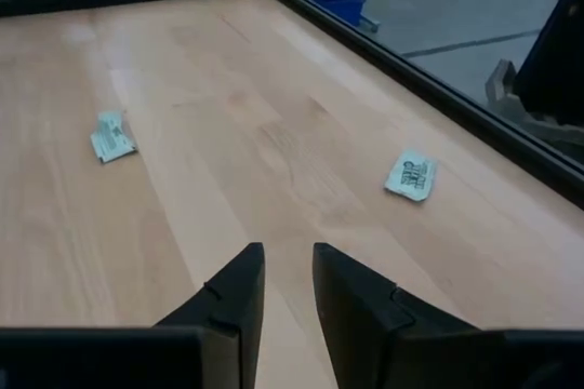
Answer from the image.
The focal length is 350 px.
Measured horizontally, which side edge of the photo is a shorter distance from the pale green Stevia packet seen at [410, 177]: right or left?
Answer: right
Which side of the image, left or right, is farther from the thin pale green packet seen at [113, 144]?
Answer: right
In a mirrored, selfie-style preview of this shot, which way from the pale green Stevia packet seen at [410, 177] is the thin pale green packet seen at [113, 144]: left or right?
Answer: right
